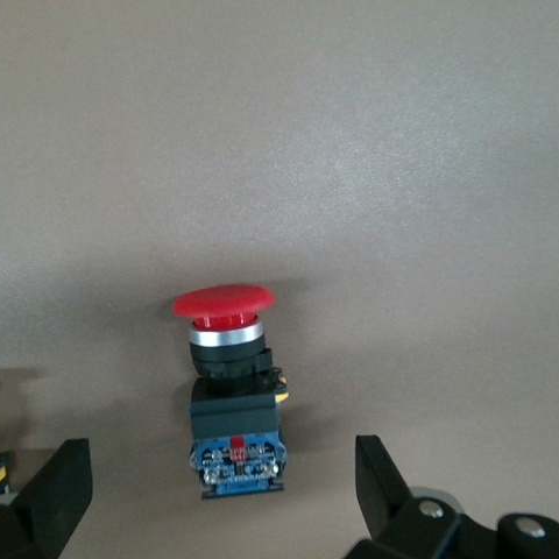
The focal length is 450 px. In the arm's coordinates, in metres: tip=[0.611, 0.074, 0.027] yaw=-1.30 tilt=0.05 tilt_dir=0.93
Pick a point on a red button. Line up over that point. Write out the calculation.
Red button: pixel (224, 383)
Going straight down, the gripper lands at: (224, 438)
Offset right in the image ≈ -0.001 m
Offset up in the image ≈ 0.020 m
Image right, in the arm's axes = (cos(yaw), sin(yaw)) = (cos(-1.30), sin(-1.30)) = (0.267, -0.964)
Image up, in the arm's axes = (-sin(yaw), cos(yaw)) = (0.964, 0.267)
Move = offset right × image right + offset up × image up = -0.001 × (0.267, -0.964) + 0.020 × (0.964, 0.267) = (0.019, 0.006) m
Goal = tip + move = (0.611, 0.074) + (0.019, 0.006) = (0.630, 0.080) m
Length of the move = √(0.019² + 0.006²) = 0.01992 m
Lined up to begin with (within 0.02 m)? 0.01992 < 0.02, so yes
